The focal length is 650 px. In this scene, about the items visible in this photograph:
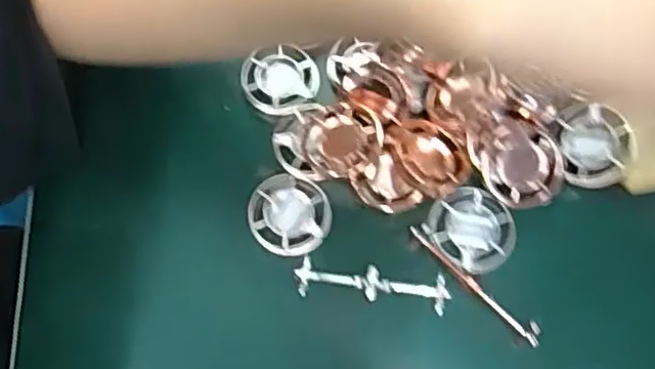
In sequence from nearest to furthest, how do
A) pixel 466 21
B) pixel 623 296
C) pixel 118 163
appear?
pixel 466 21, pixel 623 296, pixel 118 163

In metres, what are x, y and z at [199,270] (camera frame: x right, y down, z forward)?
(-0.067, 0.044, 0.337)

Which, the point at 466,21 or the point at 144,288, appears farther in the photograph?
the point at 144,288

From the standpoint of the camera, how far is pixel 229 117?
0.348 metres

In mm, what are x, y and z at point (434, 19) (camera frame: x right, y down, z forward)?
(30, -47, 185)

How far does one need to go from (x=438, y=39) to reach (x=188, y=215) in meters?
0.192

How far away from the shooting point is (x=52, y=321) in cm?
31.6

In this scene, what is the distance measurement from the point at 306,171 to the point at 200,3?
0.358ft

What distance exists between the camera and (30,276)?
1.039 ft

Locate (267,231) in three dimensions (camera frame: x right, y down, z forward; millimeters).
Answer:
(-29, 23, 315)

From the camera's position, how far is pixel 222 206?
0.343 meters

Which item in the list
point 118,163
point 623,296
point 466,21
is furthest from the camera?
point 118,163

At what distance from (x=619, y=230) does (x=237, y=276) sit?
7.46 inches

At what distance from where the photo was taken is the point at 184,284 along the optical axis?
334mm

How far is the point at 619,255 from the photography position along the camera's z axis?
30.9 centimetres

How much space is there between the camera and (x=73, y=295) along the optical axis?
321 millimetres

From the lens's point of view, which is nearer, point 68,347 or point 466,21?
point 466,21

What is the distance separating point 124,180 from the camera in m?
0.334

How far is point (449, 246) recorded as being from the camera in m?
0.307

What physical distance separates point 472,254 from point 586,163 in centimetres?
7.2

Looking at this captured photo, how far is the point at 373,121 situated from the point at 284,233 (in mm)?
70

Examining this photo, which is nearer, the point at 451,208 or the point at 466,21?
the point at 466,21
